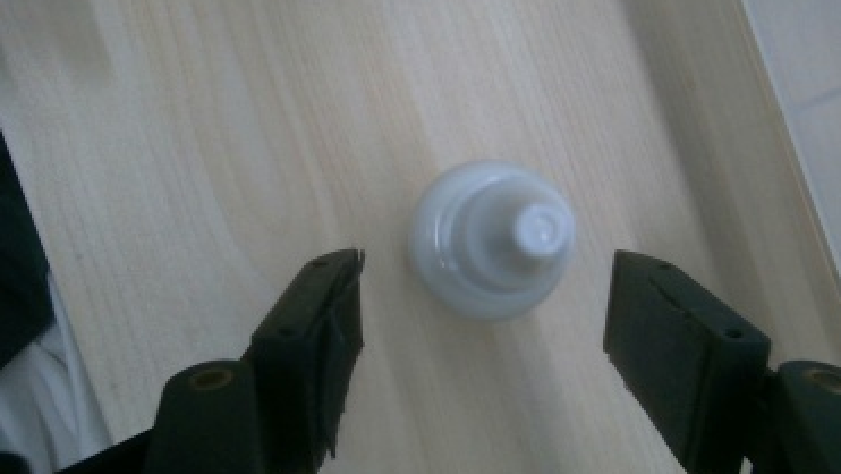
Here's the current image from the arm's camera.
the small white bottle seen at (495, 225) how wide About 1.8 inches, judging by the image.
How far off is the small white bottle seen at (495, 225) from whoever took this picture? About 5.6 inches from the camera.
